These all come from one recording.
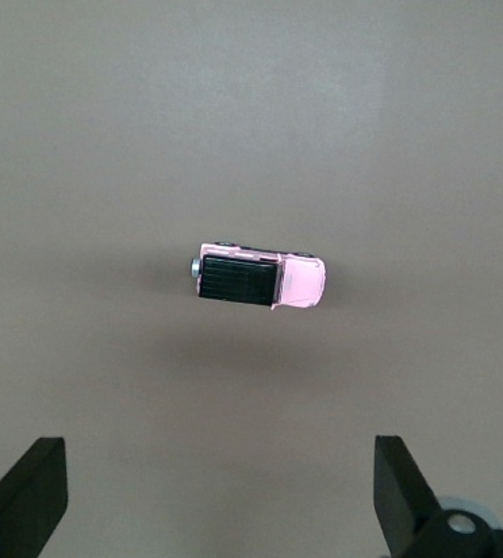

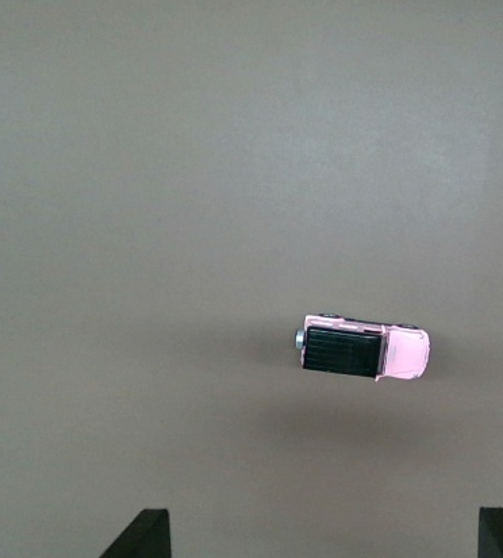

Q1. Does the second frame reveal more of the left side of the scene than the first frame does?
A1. yes

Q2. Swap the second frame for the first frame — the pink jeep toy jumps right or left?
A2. left

